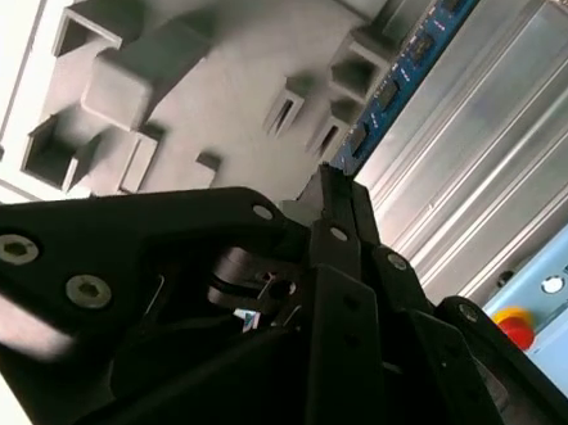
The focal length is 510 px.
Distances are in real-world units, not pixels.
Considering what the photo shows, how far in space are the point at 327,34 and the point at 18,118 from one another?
0.796 ft

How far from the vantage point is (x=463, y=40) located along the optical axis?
0.346 m

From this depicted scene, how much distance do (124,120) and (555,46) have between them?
0.944ft

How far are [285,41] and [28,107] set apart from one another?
7.96 inches

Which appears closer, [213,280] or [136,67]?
[213,280]

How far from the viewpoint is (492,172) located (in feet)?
1.282

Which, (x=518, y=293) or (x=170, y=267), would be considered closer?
(x=170, y=267)

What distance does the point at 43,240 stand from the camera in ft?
0.261

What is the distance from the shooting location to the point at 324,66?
35.6cm

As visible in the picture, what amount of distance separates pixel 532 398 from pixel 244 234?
0.069 m

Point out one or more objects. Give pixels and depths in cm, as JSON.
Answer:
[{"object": "ram", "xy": [411, 55], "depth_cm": 16.5}]

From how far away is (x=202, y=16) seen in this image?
0.345m

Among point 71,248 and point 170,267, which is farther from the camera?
point 170,267

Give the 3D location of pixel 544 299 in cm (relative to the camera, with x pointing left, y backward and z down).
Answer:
(-20.8, -39.6, 7.0)

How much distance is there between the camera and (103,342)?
0.232 ft

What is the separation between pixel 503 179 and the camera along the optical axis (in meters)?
0.393

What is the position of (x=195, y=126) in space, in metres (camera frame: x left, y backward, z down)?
(0.065, -0.382, -0.063)

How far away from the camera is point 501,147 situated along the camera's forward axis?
38.0cm
